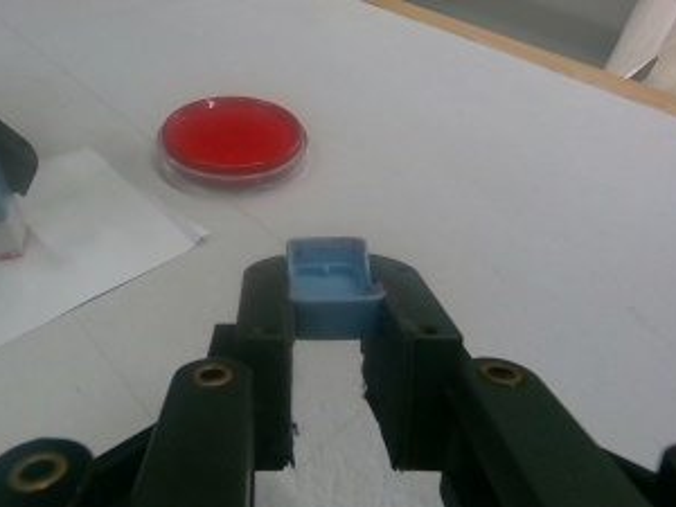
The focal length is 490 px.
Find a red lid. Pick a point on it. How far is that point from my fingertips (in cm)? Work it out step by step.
Where the fingertips would meet: pixel (321, 298), depth ≈ 11.2 cm
Red lid: pixel (233, 136), depth ≈ 26.3 cm
Ahead = object depth − fingertip depth = 26.3 − 11.2 = 15.1 cm
Right of the fingertips ≈ -3.6 cm
Down from the fingertips ≈ -7.8 cm
Distance = √(ahead² + right² + down²) = √(15.1² + (-3.6)² + (-7.8)²) = 17.4 cm
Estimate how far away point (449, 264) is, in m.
0.219
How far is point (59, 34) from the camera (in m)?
0.377
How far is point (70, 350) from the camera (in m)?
0.177
